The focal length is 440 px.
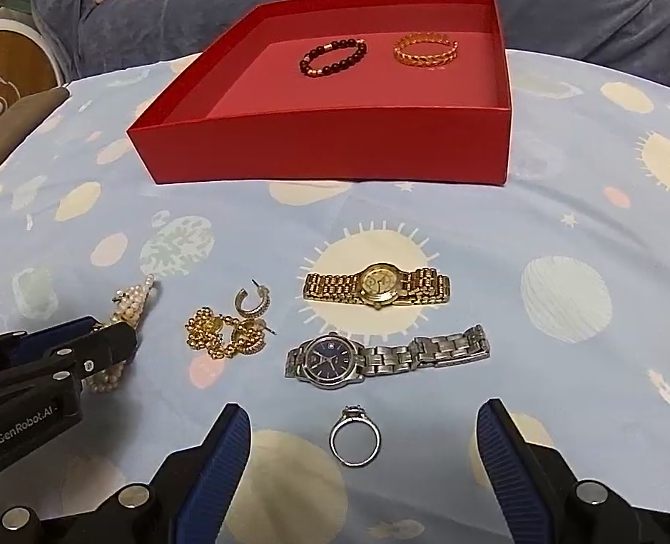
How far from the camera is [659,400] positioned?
142 mm

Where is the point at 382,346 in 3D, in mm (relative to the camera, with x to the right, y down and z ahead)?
(20, 32, 185)

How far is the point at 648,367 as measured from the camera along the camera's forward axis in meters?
0.15

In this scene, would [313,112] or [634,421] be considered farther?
[313,112]

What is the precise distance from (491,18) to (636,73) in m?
0.48

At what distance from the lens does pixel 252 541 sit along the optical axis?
14.1 cm

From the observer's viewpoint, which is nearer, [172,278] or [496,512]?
[496,512]

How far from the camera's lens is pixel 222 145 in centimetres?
25.5

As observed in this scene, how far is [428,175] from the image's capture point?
237 mm

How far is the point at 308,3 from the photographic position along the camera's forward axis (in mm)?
384

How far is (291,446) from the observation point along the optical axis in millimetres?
165

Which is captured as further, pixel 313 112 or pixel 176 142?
pixel 176 142

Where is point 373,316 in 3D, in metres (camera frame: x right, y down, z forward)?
(0.017, 0.020, 0.197)

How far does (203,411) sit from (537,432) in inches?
5.52

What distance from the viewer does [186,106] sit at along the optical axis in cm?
32.0

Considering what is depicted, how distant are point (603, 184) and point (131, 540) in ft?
0.89

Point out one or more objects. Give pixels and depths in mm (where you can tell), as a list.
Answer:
- gold watch (379,286): 203 mm
- gold chain (225,336)
- hoop earring (252,301)
- silver watch (382,361): 180 mm
- silver ring (355,443)

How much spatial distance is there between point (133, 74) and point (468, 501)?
1.812 feet
